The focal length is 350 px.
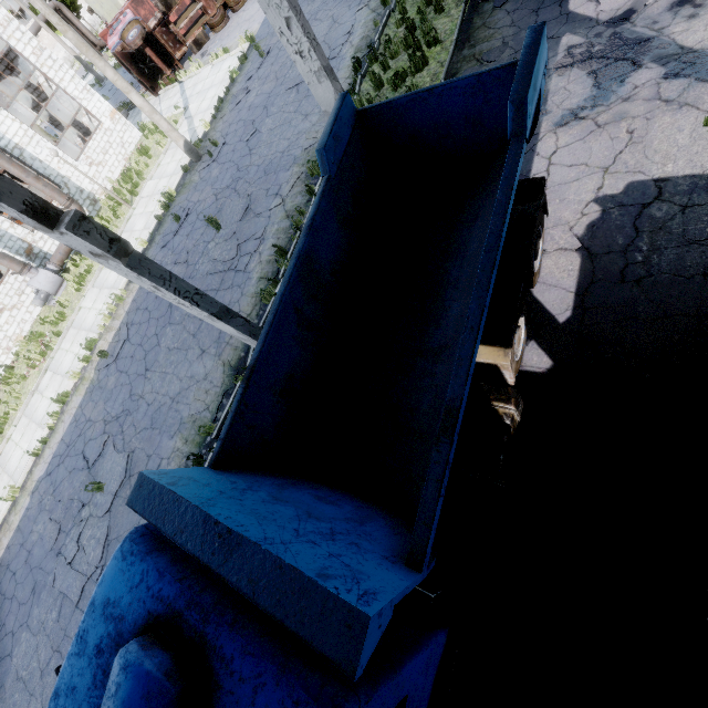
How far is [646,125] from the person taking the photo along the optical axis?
6.26m

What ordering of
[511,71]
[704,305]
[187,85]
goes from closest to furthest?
1. [511,71]
2. [704,305]
3. [187,85]

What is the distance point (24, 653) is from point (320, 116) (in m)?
17.5

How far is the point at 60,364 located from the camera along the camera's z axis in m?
14.8

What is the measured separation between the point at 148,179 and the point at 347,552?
2067 cm

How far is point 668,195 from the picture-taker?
5.70 metres

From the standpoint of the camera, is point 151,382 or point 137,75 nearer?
point 151,382

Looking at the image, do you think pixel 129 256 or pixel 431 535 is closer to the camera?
pixel 431 535

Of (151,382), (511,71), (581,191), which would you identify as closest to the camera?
(511,71)

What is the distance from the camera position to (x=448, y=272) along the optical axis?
16.6 ft

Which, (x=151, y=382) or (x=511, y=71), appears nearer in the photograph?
(x=511, y=71)

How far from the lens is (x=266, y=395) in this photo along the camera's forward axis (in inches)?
186

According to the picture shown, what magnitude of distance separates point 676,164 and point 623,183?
72 centimetres

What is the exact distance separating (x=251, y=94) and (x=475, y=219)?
602 inches

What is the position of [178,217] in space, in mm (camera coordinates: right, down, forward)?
(-7043, -5488, 14219)

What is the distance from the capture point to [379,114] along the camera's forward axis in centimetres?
546

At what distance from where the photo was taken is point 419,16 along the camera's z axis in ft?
36.9

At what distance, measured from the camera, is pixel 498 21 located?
930cm

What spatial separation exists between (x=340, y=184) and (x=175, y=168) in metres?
15.1

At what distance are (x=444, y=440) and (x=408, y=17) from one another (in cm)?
1331

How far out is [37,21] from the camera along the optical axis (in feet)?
99.0

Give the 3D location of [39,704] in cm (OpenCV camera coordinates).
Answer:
(-733, 816, 825)

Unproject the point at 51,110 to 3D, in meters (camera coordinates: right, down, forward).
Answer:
(-18.34, -14.78, 21.45)
